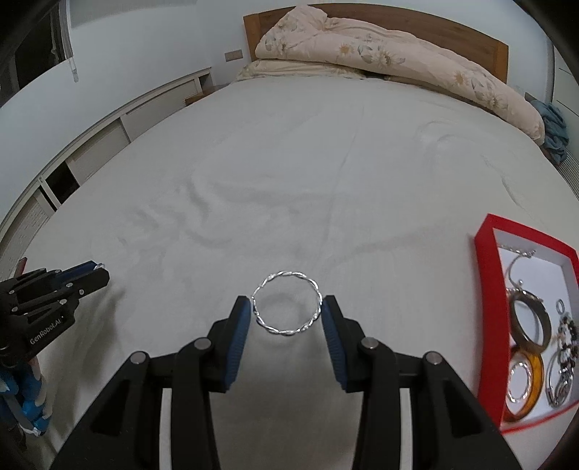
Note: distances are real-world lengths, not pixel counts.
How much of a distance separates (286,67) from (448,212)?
1158 mm

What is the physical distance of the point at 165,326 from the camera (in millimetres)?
166

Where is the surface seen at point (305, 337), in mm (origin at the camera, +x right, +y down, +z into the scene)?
(14, 68, 151)

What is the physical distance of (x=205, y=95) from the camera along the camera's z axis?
4.329 ft

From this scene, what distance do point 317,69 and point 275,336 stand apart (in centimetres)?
119.1

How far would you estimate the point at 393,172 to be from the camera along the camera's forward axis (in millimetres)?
267

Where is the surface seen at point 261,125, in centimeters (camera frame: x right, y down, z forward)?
(-5.4, -25.1, 42.5)

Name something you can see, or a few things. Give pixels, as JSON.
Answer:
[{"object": "red jewelry box", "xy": [486, 289]}, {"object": "twisted silver bracelet", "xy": [285, 276]}]

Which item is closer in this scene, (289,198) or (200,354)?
(200,354)

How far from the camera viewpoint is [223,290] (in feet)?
0.607

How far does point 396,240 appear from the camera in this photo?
0.644ft

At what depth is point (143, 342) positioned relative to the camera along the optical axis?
0.156 meters

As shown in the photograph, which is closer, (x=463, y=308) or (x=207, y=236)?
(x=463, y=308)

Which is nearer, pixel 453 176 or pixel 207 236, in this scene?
pixel 207 236

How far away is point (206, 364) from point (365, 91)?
84.0 cm

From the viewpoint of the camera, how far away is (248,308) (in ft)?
0.376

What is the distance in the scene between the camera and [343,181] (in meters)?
0.263

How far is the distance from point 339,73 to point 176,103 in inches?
47.75
